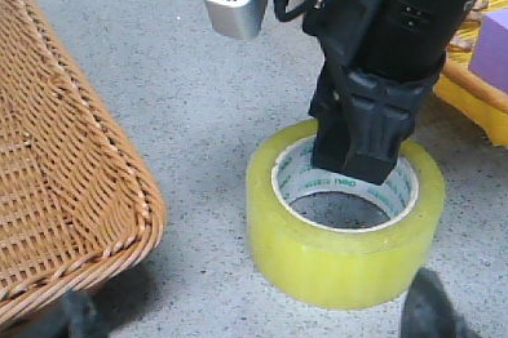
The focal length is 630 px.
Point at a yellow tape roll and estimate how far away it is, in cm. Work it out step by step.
Location: (332, 268)
Opposite edges: (248, 197), (432, 239)
Size in pixels = √((432 - 248)² + (239 - 197)²) = 189 px
Real size ≈ 10.0 cm
Depth = focal length · real size / size in pixels = 630 · 10.0 / 189 = 33.3 cm
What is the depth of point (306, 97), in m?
0.487
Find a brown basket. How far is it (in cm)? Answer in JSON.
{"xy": [4, 195], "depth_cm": 38.6}
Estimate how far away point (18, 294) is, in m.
0.275
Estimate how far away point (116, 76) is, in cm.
50.2
